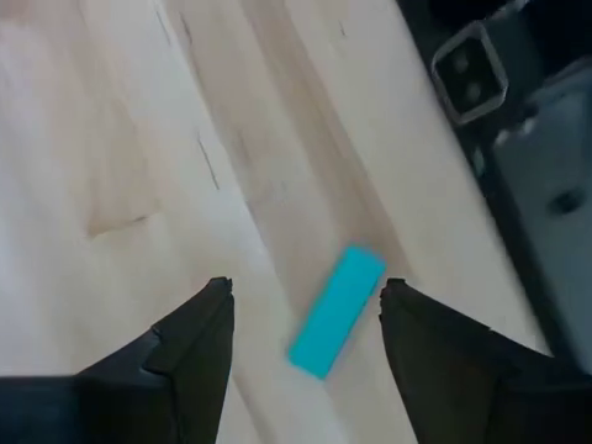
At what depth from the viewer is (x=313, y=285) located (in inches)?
9.35

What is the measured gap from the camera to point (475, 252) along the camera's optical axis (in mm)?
260

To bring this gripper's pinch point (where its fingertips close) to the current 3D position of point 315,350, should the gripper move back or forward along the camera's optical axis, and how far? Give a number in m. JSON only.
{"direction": "forward", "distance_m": 0.121}

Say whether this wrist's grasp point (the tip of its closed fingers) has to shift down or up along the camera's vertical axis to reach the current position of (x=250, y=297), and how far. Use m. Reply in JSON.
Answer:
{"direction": "down", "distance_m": 0.024}

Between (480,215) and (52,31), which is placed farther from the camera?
(480,215)

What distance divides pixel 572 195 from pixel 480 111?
9.8 centimetres

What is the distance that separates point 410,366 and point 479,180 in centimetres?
20.7

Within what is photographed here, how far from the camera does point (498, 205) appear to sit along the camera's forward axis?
0.861ft

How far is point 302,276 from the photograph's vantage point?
237mm

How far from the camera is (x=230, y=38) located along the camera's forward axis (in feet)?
0.785

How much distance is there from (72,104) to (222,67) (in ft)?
0.291

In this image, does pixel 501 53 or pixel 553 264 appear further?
pixel 553 264

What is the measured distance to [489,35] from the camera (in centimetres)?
20.9

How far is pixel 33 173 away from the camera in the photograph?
211mm

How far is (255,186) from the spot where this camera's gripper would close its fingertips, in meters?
0.135

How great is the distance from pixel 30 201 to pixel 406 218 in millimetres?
219

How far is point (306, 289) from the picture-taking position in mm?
236

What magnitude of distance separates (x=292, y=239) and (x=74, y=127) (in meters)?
0.140

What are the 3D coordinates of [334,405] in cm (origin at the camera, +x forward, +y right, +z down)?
(23.4, 2.2, 10.8)

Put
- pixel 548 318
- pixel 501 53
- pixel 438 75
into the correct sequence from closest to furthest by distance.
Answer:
1. pixel 501 53
2. pixel 438 75
3. pixel 548 318

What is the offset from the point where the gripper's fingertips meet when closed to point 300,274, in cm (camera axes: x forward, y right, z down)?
(12.7, -0.1, 1.1)

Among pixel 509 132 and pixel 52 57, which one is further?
pixel 509 132

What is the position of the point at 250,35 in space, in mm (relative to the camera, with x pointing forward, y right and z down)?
(242, -28, -114)

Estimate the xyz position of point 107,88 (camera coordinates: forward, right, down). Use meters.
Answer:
(0.223, -0.108, -0.077)

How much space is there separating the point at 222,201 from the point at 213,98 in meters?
0.062

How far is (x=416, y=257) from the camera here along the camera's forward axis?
25.2cm

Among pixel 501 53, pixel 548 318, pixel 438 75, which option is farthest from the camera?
pixel 548 318
